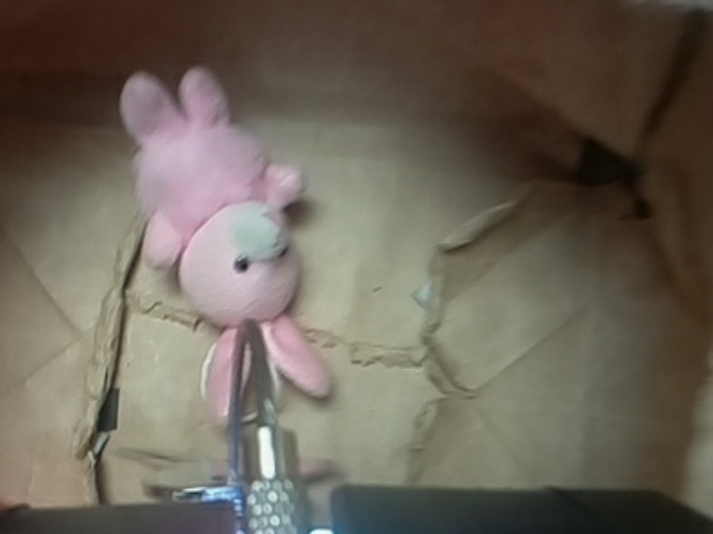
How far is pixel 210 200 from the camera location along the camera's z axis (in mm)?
177

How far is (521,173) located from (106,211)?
0.466 ft

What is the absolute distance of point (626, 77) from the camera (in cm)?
13.2

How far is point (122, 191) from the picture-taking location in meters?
0.202

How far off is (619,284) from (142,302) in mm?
156

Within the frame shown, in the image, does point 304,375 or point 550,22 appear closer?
point 550,22

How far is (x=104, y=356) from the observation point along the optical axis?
186mm

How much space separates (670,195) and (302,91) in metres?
0.117

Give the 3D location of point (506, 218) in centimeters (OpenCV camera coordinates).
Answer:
(5.0, -1.6, 21.1)

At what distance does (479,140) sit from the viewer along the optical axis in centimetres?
21.7

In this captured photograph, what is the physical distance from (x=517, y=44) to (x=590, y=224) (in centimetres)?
7.7

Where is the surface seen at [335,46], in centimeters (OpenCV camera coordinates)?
(-0.7, -7.1, 20.0)

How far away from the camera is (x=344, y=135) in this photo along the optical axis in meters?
0.215

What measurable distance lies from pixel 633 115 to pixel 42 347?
0.591 ft

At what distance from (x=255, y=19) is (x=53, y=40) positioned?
6.7 cm

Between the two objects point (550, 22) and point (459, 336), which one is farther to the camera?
point (459, 336)

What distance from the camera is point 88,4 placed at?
178mm

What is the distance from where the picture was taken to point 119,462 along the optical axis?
0.180 m

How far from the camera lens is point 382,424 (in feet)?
0.642

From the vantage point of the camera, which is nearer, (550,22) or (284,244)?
(550,22)

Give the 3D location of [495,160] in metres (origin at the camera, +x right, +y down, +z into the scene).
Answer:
(0.047, -0.036, 0.216)
